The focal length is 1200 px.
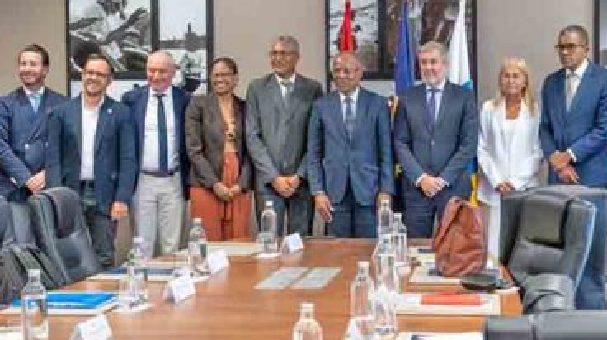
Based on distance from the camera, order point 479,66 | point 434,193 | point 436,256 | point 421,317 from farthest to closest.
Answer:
1. point 479,66
2. point 434,193
3. point 436,256
4. point 421,317

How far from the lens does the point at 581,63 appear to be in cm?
727

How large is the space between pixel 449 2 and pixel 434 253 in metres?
3.92

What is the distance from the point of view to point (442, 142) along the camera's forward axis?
274 inches

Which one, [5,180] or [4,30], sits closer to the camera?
[5,180]

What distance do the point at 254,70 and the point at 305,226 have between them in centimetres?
182

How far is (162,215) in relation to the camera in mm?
7432

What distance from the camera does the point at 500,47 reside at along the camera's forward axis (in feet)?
27.6

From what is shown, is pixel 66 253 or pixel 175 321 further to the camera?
pixel 66 253

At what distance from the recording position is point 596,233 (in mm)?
4871

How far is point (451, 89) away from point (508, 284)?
296 centimetres

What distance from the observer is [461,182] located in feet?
22.8

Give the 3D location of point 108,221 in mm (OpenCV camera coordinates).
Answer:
(-1166, 311, 7333)

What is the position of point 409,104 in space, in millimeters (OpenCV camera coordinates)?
(626, -384, 7058)

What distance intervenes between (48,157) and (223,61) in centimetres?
121

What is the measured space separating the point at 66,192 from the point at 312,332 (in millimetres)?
2426

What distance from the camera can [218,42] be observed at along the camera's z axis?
873cm

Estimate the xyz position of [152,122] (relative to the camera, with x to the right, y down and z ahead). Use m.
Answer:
(-0.91, -0.29, 7.42)

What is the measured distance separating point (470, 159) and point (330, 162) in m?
0.82

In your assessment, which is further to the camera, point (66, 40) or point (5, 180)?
point (66, 40)

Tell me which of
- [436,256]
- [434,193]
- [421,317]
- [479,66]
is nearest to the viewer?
[421,317]

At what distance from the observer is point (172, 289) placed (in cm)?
401

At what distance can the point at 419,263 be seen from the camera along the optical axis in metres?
4.71
